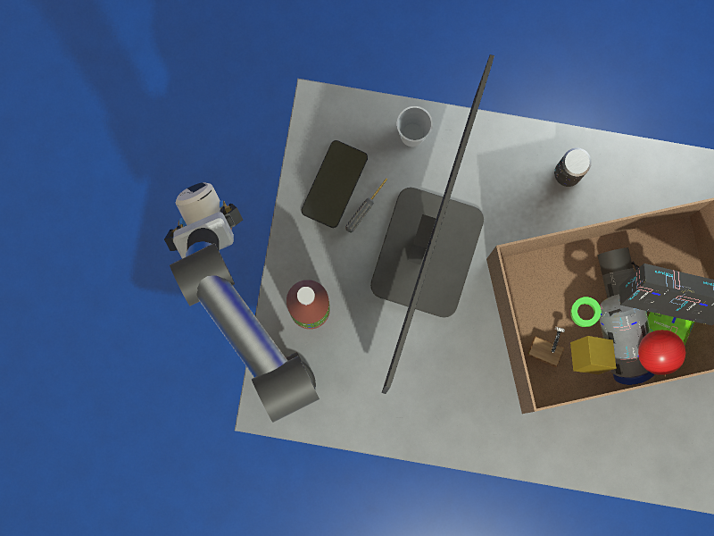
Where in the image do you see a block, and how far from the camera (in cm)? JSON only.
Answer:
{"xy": [543, 352], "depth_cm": 317.2}

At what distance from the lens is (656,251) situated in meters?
3.22

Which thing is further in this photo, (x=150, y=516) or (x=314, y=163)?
(x=150, y=516)

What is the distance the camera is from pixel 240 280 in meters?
3.90

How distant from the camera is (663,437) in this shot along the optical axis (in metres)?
3.19

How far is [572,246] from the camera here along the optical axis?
10.578 ft

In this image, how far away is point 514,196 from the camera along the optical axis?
323.7 centimetres

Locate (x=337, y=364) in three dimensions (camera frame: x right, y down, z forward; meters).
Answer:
(-0.036, 0.183, 3.202)

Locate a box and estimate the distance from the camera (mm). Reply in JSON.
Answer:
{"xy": [669, 294], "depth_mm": 2954}

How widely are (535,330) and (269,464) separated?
2.968 feet

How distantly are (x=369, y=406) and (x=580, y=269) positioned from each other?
477 millimetres

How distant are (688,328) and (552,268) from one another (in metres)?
0.28

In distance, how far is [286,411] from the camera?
2616 mm

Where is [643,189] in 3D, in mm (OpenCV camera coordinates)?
(548, -149, 3239)

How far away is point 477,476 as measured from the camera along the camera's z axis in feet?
12.66

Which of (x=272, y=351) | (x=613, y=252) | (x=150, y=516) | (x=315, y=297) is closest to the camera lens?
(x=272, y=351)

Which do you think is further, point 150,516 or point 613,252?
point 150,516

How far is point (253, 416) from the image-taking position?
10.470 ft

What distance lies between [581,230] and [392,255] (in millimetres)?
380
